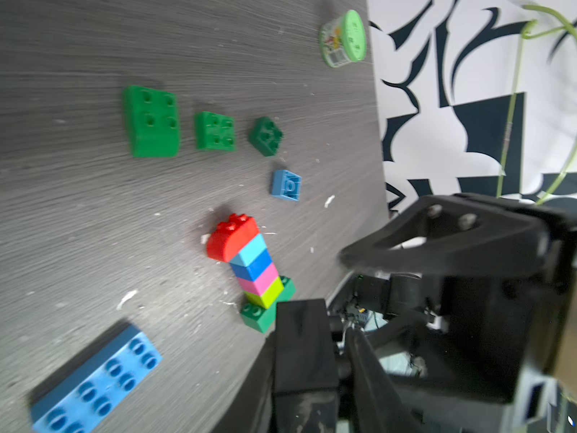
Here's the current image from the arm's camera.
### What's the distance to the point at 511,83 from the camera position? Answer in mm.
~461 mm

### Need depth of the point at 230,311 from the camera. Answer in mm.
~282 mm

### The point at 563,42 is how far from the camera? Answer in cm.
~39.8 cm

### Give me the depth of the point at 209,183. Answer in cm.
~25.7 cm

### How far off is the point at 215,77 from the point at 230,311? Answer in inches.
~9.3 in

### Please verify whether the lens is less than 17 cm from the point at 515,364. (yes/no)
Yes

